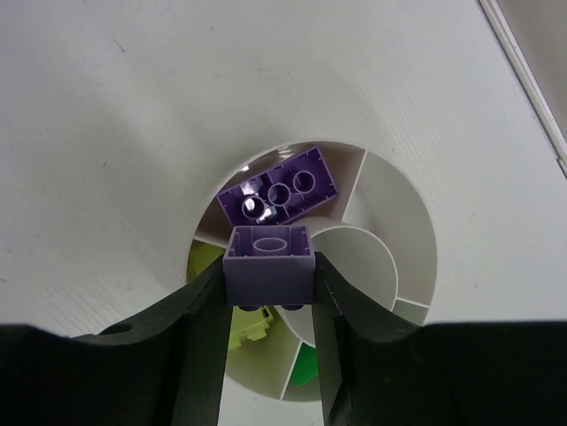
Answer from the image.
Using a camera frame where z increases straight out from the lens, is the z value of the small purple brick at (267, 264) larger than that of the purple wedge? no
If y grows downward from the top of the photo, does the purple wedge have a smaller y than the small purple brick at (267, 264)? yes
